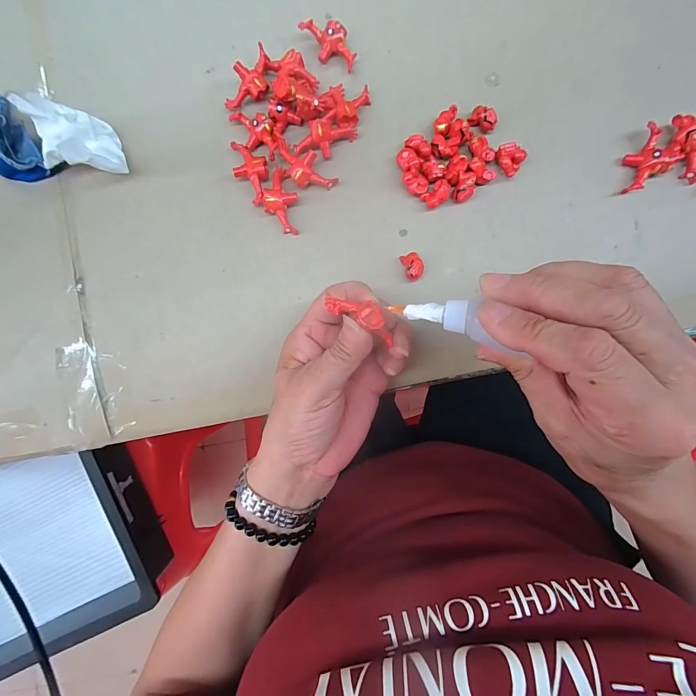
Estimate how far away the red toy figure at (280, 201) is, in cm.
26.3
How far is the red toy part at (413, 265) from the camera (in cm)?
26.2
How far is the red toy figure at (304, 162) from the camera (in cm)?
26.4
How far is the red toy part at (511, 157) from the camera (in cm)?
25.8
